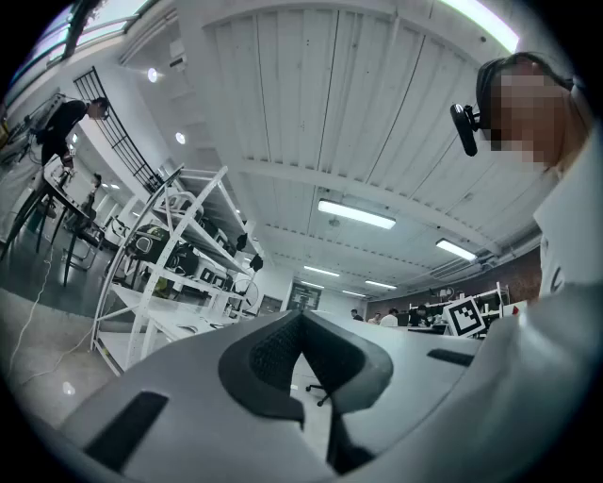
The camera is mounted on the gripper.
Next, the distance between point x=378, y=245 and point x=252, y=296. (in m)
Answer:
Close to 3.314 meters.
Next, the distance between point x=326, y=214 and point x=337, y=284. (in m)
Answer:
Close to 3.827 meters.
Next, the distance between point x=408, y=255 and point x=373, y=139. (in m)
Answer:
Close to 2.980 meters.
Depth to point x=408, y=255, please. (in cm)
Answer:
305.6 centimeters or so.
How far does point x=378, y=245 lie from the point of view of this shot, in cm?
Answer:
Somewhere near 311.8 centimeters.
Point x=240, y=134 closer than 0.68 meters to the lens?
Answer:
no
